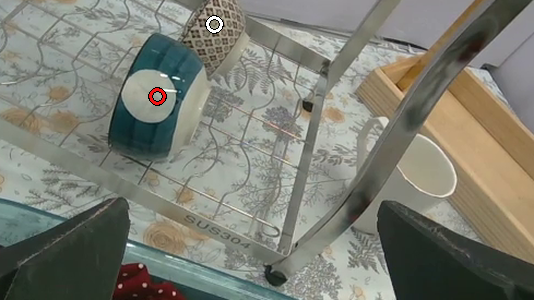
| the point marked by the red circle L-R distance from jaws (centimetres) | left by 7.8 |
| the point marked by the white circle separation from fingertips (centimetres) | 31.1 |
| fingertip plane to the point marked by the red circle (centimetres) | 17.0 |
